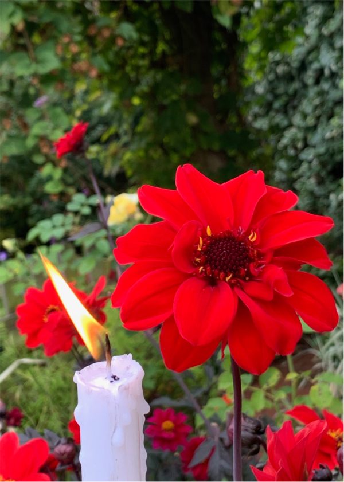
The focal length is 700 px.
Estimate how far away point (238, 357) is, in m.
0.25
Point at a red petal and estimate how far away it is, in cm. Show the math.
Position in the image: (292, 228)
Endpoints: (260, 235), (332, 220)
Apparent size = √((332 - 260)² + (235 - 220)²) = 74 px
True size ≈ 3.0 cm
Depth = focal length × true size / apparent size = 700 × 3.0 / 74 = 28.4 cm
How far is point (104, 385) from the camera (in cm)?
22.9
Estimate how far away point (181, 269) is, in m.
0.28
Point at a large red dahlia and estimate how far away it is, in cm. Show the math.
Position in the image: (223, 271)
Endpoints: (115, 255), (327, 286)
Apparent size = √((327 - 115)² + (286 - 255)²) = 214 px
True size ≈ 8.5 cm
Depth = focal length × true size / apparent size = 700 × 8.5 / 214 = 27.8 cm
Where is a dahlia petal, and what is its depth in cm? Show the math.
Position in the image: (248, 343)
Endpoints: (238, 304), (260, 373)
Apparent size = √((260 - 238)² + (373 - 304)²) = 72 px
True size ≈ 2.7 cm
Depth = focal length × true size / apparent size = 700 × 2.7 / 72 = 26.3 cm
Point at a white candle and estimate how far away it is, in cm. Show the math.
Position in the image: (111, 420)
Endpoints: (112, 357), (112, 480)
Apparent size = 480 - 357 = 123 px
True size ≈ 4.0 cm
Depth = focal length × true size / apparent size = 700 × 4.0 / 123 = 22.8 cm
